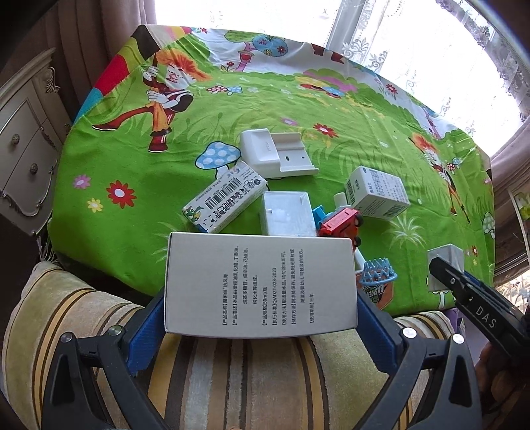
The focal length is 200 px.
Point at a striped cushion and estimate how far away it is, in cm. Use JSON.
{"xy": [321, 381], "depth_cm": 9.0}
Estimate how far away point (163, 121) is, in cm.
23.8
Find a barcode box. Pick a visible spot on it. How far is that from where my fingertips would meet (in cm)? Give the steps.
Where the fingertips would meet: pixel (261, 281), depth ≈ 13.1 cm
Barcode box: pixel (227, 197), depth ≈ 17.0 cm
Forward = object depth - fingertip depth = 17.0 - 13.1 = 3.9 cm
Right of the fingertips ≈ -2.9 cm
Down from the fingertips ≈ -6.1 cm
Straight-line distance = √(forward² + right² + down²) = √(3.9² + (-2.9)² + (-6.1)²) = 7.8 cm
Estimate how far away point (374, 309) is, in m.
0.082
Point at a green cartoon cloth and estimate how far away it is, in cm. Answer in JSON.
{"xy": [129, 172], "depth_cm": 18.7}
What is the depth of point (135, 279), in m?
0.151
